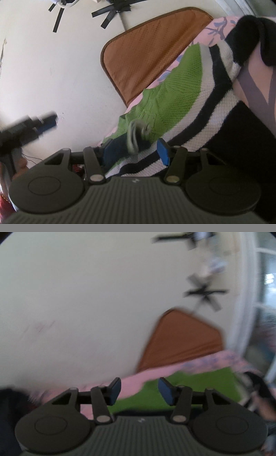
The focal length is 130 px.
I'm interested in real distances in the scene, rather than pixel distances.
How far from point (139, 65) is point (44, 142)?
25.27 inches

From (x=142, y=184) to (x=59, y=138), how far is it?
2.028 ft

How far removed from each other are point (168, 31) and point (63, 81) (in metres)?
0.36

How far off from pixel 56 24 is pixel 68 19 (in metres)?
0.05

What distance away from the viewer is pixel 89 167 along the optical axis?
2.57 inches

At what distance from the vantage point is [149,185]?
5.2 centimetres

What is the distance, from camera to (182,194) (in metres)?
0.04

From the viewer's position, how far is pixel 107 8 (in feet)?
0.85

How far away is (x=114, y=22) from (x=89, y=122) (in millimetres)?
358

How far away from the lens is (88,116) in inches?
17.85

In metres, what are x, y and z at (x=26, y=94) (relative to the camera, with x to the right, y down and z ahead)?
(-0.492, -0.077, 0.415)

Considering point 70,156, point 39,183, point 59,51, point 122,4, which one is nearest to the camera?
point 39,183

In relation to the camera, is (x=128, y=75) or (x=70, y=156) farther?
(x=128, y=75)

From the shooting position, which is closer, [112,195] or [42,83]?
[112,195]

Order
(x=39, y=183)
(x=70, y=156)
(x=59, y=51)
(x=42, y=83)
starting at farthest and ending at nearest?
(x=42, y=83), (x=59, y=51), (x=70, y=156), (x=39, y=183)

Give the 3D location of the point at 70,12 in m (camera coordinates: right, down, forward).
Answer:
(-0.193, -0.295, 0.257)

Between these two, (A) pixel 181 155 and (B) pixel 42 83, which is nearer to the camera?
(A) pixel 181 155

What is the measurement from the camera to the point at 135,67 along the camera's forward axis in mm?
331

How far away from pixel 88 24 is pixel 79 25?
0.101ft

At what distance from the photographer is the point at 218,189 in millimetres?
42

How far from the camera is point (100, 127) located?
1.586 feet

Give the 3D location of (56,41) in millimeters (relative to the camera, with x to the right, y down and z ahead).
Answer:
(-256, -224, 308)

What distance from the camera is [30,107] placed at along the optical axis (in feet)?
1.48
